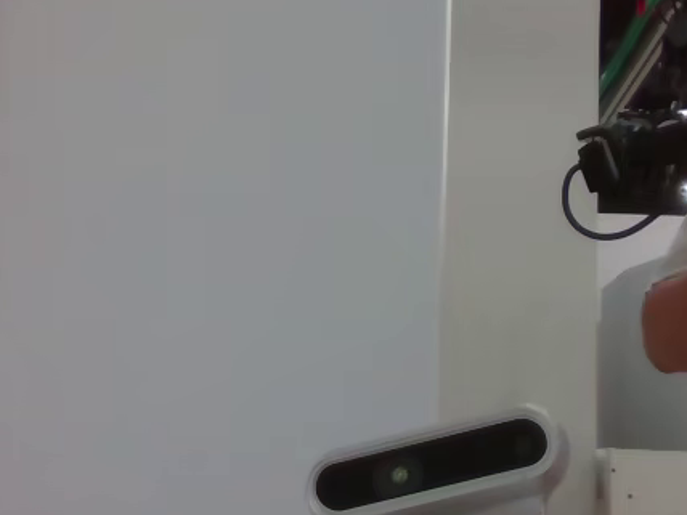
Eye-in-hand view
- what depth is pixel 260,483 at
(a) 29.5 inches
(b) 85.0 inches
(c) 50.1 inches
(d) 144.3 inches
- (a)
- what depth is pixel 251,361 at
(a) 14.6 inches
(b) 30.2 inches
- (b)
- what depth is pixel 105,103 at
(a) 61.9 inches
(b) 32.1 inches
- (b)
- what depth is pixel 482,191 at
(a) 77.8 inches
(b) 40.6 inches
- (a)
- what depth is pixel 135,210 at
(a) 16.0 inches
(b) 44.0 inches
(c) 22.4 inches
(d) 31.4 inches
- (d)
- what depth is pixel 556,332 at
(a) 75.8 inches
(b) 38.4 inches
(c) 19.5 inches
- (a)
